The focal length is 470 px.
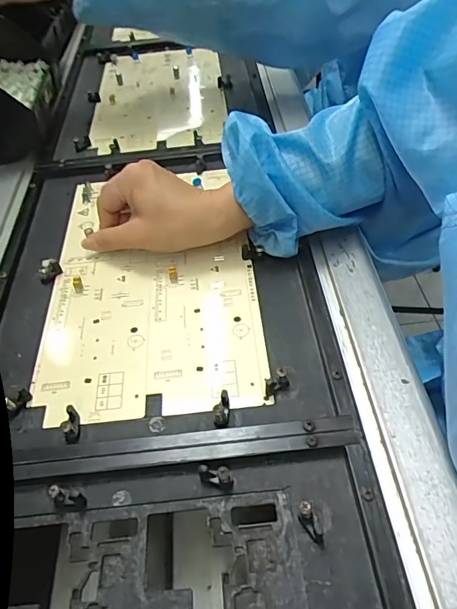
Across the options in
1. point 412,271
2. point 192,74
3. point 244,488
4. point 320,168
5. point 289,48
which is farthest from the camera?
point 412,271

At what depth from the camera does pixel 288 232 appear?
0.395 m

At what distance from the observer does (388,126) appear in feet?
1.113

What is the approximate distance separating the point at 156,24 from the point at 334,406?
1.507ft

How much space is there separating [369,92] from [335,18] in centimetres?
26.4

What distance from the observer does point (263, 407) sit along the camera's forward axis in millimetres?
325

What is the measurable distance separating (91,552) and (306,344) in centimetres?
19.6

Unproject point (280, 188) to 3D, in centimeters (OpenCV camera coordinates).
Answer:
(4.1, -9.2, 37.6)

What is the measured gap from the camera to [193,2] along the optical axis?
0.490 meters

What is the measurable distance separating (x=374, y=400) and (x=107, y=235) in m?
0.256

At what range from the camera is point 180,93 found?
2.065ft

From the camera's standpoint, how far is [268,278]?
40.6cm

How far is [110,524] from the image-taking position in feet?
0.917

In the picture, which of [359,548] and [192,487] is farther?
[192,487]

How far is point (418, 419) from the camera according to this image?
0.993 feet

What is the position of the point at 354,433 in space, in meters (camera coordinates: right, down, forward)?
(0.079, 0.081, 0.297)

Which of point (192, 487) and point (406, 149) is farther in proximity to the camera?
point (406, 149)

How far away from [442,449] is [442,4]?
0.949 feet

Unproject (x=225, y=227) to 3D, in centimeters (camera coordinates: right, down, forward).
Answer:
(-0.3, -6.5, 39.8)

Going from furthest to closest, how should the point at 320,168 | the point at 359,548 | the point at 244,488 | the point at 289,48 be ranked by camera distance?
1. the point at 289,48
2. the point at 320,168
3. the point at 244,488
4. the point at 359,548

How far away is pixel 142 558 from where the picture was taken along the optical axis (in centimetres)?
26.7

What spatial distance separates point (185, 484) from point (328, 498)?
3.39 inches
